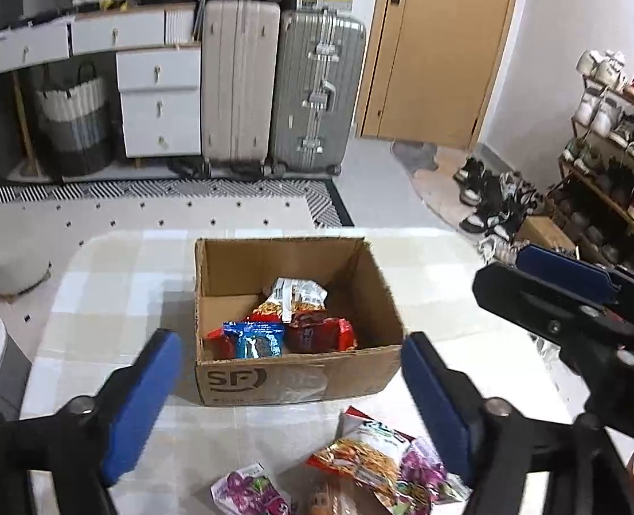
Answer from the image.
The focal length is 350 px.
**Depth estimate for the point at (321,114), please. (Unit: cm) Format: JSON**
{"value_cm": 162}

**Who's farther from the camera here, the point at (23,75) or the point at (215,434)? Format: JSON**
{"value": "point at (23,75)"}

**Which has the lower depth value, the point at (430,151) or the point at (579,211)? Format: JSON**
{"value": "point at (579,211)"}

